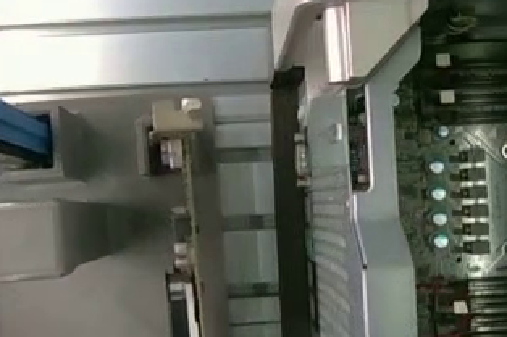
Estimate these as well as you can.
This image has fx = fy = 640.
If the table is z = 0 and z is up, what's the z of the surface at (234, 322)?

approximately 0.0 centimeters

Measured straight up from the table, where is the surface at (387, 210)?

approximately 15.5 centimeters

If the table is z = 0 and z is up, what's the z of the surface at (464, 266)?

approximately 2.0 centimeters

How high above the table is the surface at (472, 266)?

approximately 2.1 centimeters

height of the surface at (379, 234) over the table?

approximately 16.0 centimeters

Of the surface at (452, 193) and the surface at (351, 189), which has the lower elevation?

the surface at (452, 193)

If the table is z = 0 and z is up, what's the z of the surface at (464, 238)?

approximately 2.0 centimeters

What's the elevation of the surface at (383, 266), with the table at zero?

approximately 17.0 centimeters

